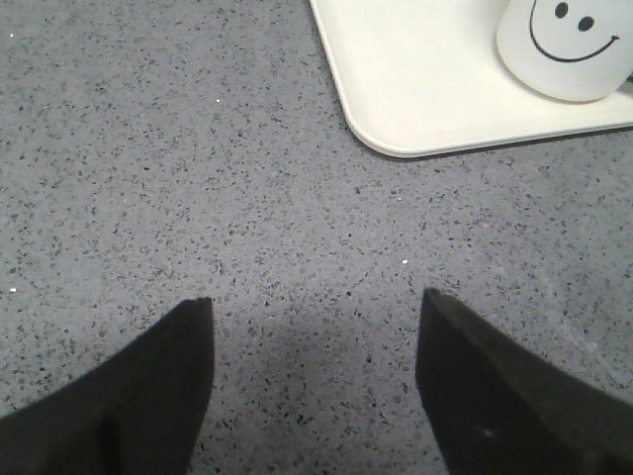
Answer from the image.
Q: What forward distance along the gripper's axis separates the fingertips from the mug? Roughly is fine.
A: 18 centimeters
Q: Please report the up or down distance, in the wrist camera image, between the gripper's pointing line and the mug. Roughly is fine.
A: 6 centimeters up
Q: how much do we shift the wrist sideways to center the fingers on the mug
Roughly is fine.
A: 14 centimeters right
